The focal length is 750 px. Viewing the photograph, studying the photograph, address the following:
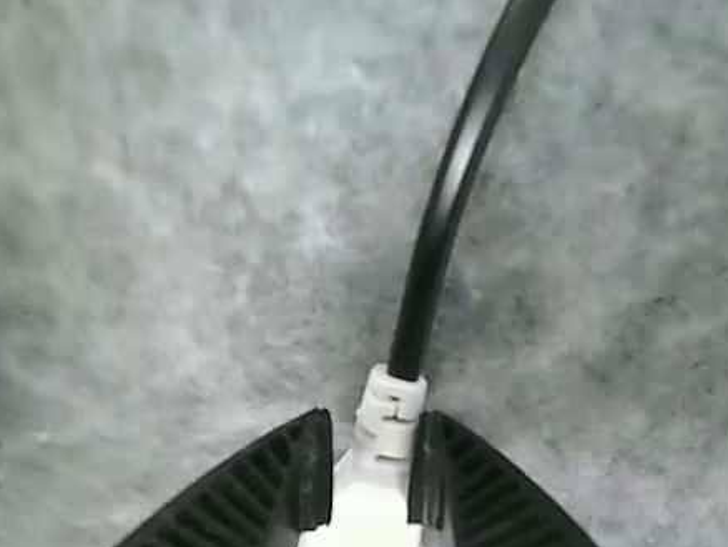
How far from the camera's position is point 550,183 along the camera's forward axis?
0.113 metres

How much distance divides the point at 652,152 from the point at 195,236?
71mm

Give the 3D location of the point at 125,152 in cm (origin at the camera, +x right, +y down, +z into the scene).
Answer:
(-3.6, -1.8, 11.5)

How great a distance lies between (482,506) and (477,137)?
0.167ft

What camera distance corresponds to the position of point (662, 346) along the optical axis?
120 millimetres

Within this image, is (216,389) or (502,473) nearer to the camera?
(502,473)

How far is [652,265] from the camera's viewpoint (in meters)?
0.116

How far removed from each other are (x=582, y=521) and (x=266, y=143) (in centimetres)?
8.6

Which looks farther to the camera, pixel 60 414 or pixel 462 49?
pixel 60 414

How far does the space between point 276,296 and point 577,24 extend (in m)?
0.060

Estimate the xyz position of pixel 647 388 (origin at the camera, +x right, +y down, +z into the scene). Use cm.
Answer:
(4.7, 1.9, 12.3)

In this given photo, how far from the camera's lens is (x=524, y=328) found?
12.1cm

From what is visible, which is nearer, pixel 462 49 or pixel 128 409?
pixel 462 49

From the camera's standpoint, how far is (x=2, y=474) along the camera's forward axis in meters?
0.136

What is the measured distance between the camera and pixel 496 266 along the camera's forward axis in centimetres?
11.8

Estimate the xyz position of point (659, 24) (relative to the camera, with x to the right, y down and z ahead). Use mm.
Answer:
(41, -35, 105)

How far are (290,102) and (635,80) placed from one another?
50 millimetres

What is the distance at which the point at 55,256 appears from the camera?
0.121 meters

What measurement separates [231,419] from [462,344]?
0.042 metres

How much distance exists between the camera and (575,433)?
0.415ft

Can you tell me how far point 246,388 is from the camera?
0.418ft
